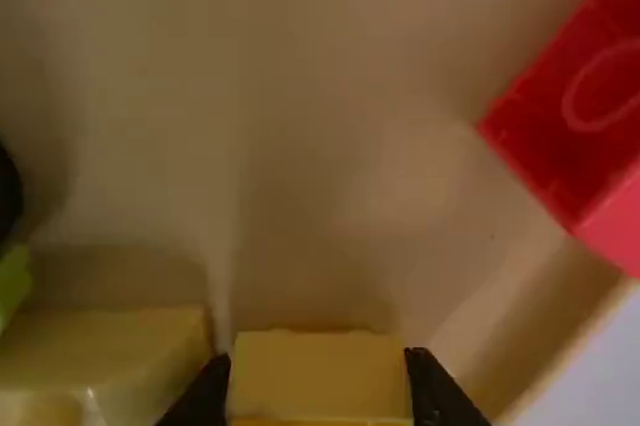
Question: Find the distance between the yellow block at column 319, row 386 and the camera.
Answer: The distance from the camera to the yellow block at column 319, row 386 is 7.8cm.

